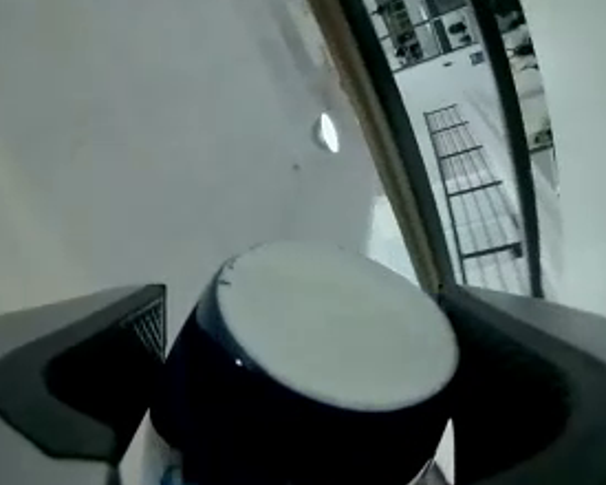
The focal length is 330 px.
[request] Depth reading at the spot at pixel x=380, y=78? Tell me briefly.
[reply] Close to 45.4 cm.
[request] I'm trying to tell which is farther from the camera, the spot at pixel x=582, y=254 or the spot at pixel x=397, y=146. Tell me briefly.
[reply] The spot at pixel x=397, y=146, it's more distant.
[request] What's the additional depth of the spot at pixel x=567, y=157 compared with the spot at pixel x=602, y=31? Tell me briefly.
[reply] My estimate is 18.0 cm.
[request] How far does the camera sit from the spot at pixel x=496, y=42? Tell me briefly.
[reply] It's 39.1 cm away.
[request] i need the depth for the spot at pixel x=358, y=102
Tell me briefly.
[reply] Close to 48.2 cm.
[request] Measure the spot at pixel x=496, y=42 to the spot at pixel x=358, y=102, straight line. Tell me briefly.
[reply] About 23.7 cm.
